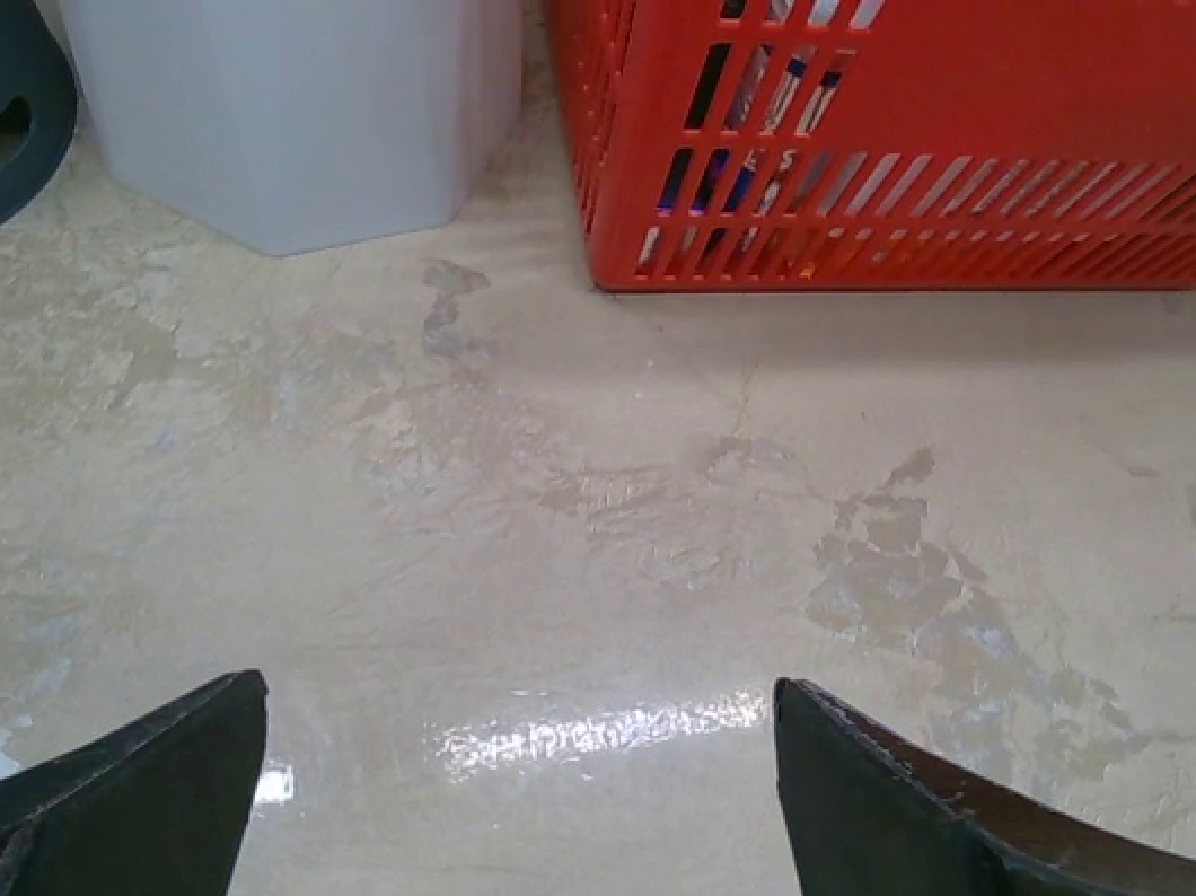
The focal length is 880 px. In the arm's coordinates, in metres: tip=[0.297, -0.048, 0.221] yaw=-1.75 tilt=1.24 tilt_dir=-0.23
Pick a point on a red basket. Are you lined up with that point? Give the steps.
Red basket: pixel (768, 145)
Going straight down, the gripper lands at: (460, 818)
Error right in the image: about 0.102 m
Error up in the image: about 0.237 m
Image right, in the arm's axes = (cos(yaw), sin(yaw)) = (cos(-1.75), sin(-1.75)) = (-0.178, -0.984)
Image up, in the arm's axes = (-sin(yaw), cos(yaw)) = (0.984, -0.178)
Move = error right * image right + error up * image up = 0.102 * (-0.178, -0.984) + 0.237 * (0.984, -0.178) = (0.215, -0.143) m
New position = tip + move = (0.297, -0.048) + (0.215, -0.143) = (0.512, -0.191) m
Distance to move = sqrt(0.215^2 + (-0.143)^2) = 0.258 m
Lined up (within 0.02 m)? 0.258 >= 0.02, so no
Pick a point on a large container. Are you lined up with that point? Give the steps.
Large container: pixel (303, 125)
Going straight down, the gripper lands at: (460, 818)
Error right in the image: about -0.078 m
Error up in the image: about 0.261 m
Image right, in the arm's axes = (cos(yaw), sin(yaw)) = (cos(-1.75), sin(-1.75)) = (-0.178, -0.984)
Image up, in the arm's axes = (-sin(yaw), cos(yaw)) = (0.984, -0.178)
Move = error right * image right + error up * image up = -0.078 * (-0.178, -0.984) + 0.261 * (0.984, -0.178) = (0.271, 0.030) m
New position = tip + move = (0.297, -0.048) + (0.271, 0.030) = (0.568, -0.018) m
Distance to move = sqrt(0.271^2 + 0.030^2) = 0.273 m
Lined up (within 0.02 m)? 0.273 >= 0.02, so no
